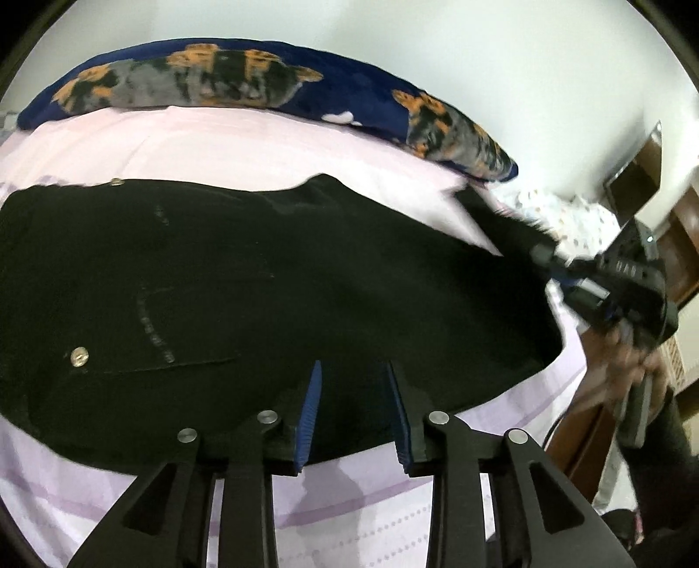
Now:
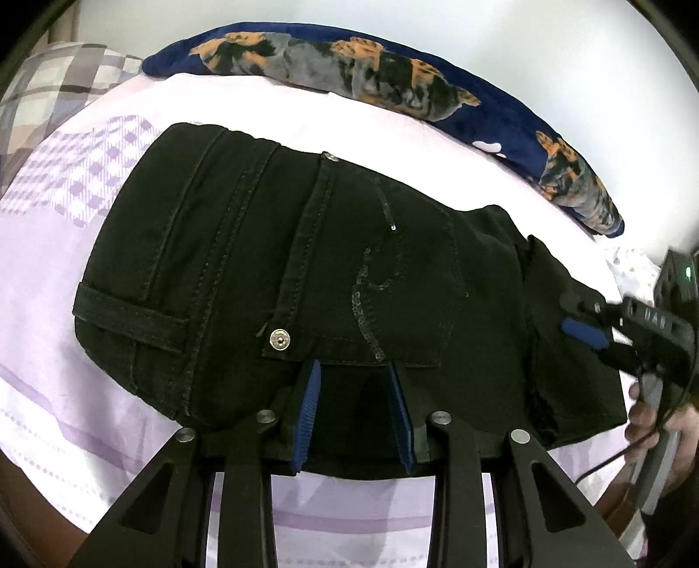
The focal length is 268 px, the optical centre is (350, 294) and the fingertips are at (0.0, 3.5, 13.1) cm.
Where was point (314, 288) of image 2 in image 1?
[103, 306]
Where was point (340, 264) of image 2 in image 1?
[124, 280]
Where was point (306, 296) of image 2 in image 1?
[97, 315]
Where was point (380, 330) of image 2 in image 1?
[164, 333]
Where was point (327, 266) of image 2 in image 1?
[115, 289]
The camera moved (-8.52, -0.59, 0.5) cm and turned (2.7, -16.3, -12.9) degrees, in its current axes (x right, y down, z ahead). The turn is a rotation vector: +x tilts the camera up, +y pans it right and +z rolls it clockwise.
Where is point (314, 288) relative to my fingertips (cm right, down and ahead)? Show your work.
Match in image 1: (103, 306)
Lens distortion: too large to triangulate
Depth by eye ≈ 12.9 cm
Right of the camera = (x − centre x) × depth / focal length = (314 − 350) × 12.9 / 268 = -1.7 cm
Down from the camera = (y − centre y) × depth / focal length = (288 − 294) × 12.9 / 268 = -0.3 cm
Offset = (right, down, depth) − fingertips = (-1.7, -0.3, 12.9) − (0.0, 3.5, 13.1) = (-1.7, -3.8, -0.2) cm
Is that point where the fingertips would close? no
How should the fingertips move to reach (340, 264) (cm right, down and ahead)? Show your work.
Match in image 1: (124, 280)
Lens distortion: too large to triangulate
Depth by eye ≈ 13.9 cm
Right of the camera = (x − centre x) × depth / focal length = (340 − 350) × 13.9 / 268 = -0.5 cm
Down from the camera = (y − centre y) × depth / focal length = (264 − 294) × 13.9 / 268 = -1.6 cm
Offset = (right, down, depth) − fingertips = (-0.5, -1.6, 13.9) − (0.0, 3.5, 13.1) = (-0.5, -5.1, 0.8) cm
Is that point where the fingertips would close? no
